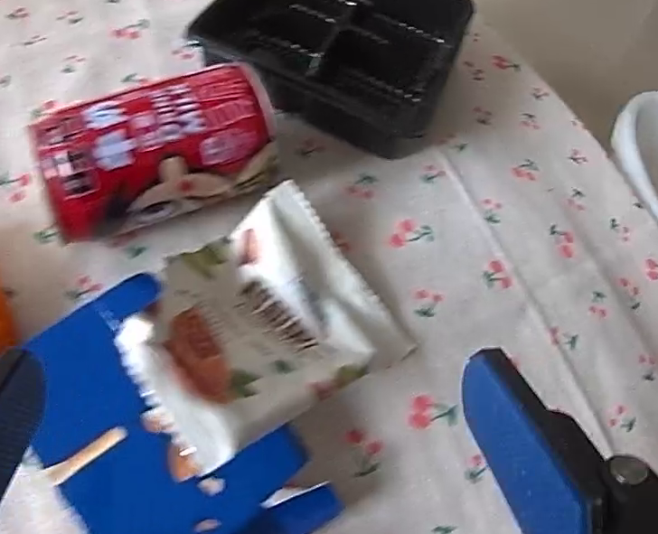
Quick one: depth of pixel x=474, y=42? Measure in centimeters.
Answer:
approx. 31.6 centimeters
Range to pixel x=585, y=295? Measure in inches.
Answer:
approx. 9.2 inches
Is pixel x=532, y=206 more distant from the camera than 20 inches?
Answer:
no
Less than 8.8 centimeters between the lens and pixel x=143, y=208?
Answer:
no
